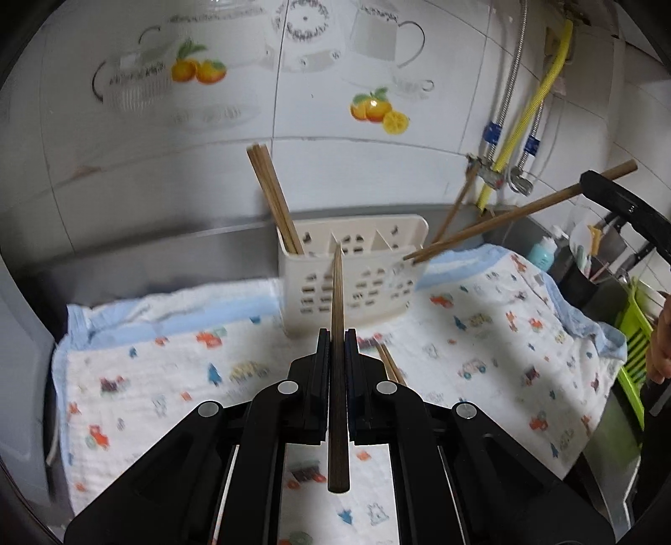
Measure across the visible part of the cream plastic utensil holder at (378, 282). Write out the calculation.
True size ≈ 14.5 cm
Opposite edges: (351, 217), (358, 324)
Size in the image = √((358 − 351)² + (324 − 217)²) = 107 px
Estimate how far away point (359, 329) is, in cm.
36.3
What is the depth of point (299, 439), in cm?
6.6
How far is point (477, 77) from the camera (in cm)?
30.4
